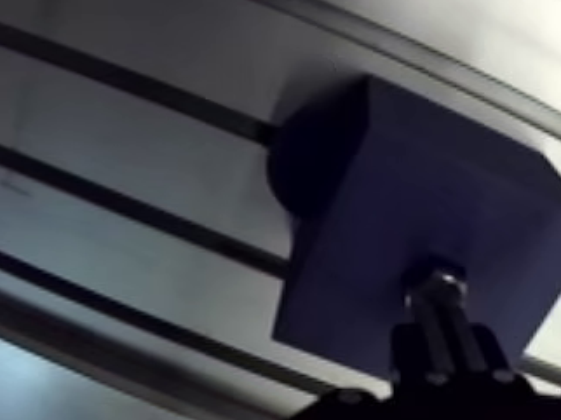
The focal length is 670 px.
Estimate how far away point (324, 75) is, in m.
0.236
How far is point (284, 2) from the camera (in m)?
0.230
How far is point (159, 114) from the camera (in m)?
0.245
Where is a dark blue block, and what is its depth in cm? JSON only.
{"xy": [408, 187], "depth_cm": 18.0}
